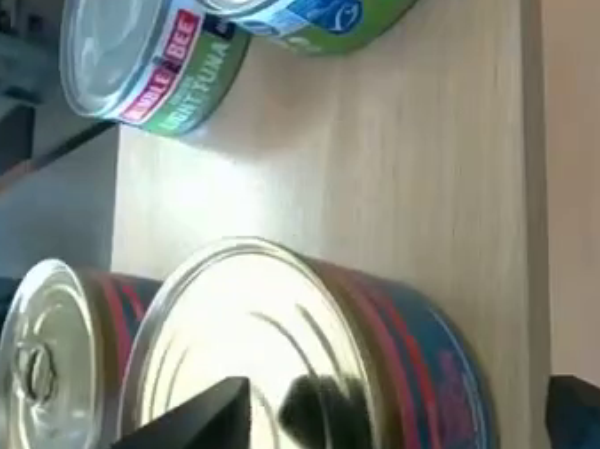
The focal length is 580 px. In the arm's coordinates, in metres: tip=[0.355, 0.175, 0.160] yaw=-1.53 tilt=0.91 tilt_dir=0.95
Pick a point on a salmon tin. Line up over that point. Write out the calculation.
Salmon tin: pixel (75, 315)
Where the gripper would land: (406, 405)
Gap right in the picture ≈ -0.108 m
Gap up in the picture ≈ 0.025 m
Picture right, in the arm's axes = (cos(yaw), sin(yaw)) = (cos(-1.53), sin(-1.53)) = (0.041, -0.999)
Picture up, in the arm's axes = (-sin(yaw), cos(yaw)) = (0.999, 0.041)
Move = gap right * picture right + gap up * picture up = -0.108 * (0.041, -0.999) + 0.025 * (0.999, 0.041) = (0.021, 0.109) m
New position = tip + move = (0.355, 0.175) + (0.021, 0.109) = (0.376, 0.284) m
Distance to move = sqrt(0.021^2 + 0.109^2) = 0.111 m
Already lined up (within 0.02 m)? 0.111 >= 0.02, so no
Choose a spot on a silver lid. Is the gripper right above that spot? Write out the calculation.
Silver lid: pixel (114, 9)
Where the gripper would land: (406, 405)
Gap right in the picture ≈ -0.114 m
Gap up in the picture ≈ 0.134 m
Picture right, in the arm's axes = (cos(yaw), sin(yaw)) = (cos(-1.53), sin(-1.53)) = (0.041, -0.999)
Picture up, in the arm's axes = (-sin(yaw), cos(yaw)) = (0.999, 0.041)
Move = gap right * picture right + gap up * picture up = -0.114 * (0.041, -0.999) + 0.134 * (0.999, 0.041) = (0.129, 0.119) m
New position = tip + move = (0.355, 0.175) + (0.129, 0.119) = (0.484, 0.294) m
Distance to move = sqrt(0.129^2 + 0.119^2) = 0.176 m
Lined up (within 0.02 m)? 0.176 >= 0.02, so no
